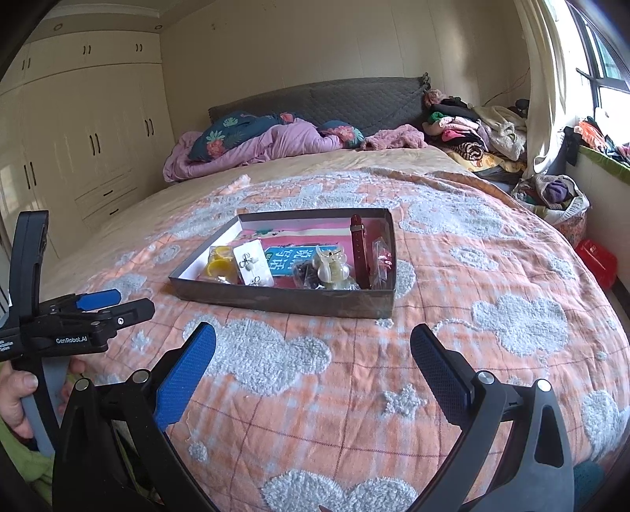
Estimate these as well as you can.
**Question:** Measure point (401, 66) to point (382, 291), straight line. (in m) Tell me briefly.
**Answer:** About 2.400 m.

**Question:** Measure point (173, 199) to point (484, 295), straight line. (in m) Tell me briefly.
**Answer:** About 1.252 m.

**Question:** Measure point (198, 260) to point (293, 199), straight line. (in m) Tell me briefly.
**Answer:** About 0.351 m.

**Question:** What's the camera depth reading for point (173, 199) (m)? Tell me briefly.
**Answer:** Looks like 1.039 m.

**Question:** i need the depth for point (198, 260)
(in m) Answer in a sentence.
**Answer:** The camera is 0.370 m from point (198, 260).

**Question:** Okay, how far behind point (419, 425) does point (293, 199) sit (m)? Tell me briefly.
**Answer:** Approximately 0.507 m.

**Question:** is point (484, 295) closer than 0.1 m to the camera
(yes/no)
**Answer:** no

